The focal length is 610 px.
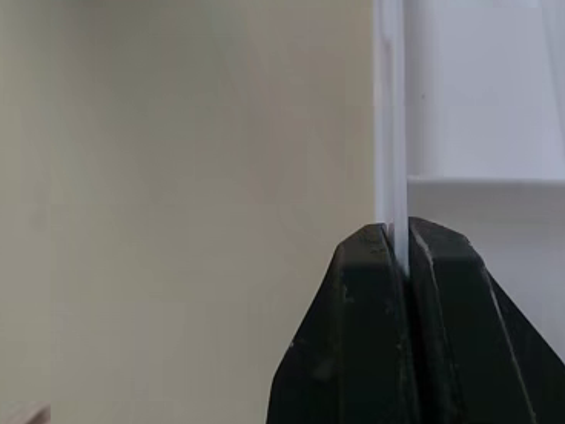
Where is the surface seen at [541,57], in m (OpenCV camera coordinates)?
(0.060, -0.036, 0.133)

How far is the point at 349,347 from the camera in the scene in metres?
0.066

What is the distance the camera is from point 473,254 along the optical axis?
76 mm

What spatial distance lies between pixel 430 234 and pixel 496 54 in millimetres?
69

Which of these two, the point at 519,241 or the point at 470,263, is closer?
the point at 470,263

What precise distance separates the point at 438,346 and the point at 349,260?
0.018m

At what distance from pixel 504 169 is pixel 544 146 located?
0.43 inches

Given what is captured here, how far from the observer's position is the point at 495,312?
0.220 feet

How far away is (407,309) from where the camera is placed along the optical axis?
0.244 feet

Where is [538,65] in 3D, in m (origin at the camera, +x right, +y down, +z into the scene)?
(0.059, -0.034, 0.132)

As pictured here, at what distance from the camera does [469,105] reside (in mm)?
129

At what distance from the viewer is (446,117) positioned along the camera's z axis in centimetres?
12.8

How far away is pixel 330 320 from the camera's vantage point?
7.0 centimetres

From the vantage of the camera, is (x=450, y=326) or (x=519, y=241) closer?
(x=450, y=326)

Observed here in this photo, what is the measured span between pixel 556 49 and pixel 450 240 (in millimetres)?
78

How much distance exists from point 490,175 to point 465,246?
0.169ft

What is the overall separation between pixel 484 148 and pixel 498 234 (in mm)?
19

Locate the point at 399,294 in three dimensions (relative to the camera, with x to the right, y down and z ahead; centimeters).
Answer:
(1.4, 1.0, 7.2)

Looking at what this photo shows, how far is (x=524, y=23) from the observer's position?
13.6 centimetres

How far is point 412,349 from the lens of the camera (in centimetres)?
6.9
